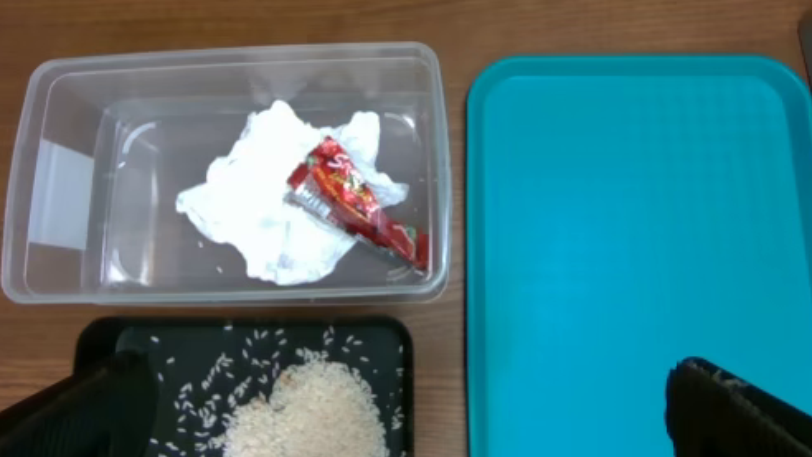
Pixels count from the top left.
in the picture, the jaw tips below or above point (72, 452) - above
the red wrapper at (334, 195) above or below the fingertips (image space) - above
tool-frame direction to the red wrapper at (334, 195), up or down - down
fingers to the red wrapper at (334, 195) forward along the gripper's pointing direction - 31.1 cm
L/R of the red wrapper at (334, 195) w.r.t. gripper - left
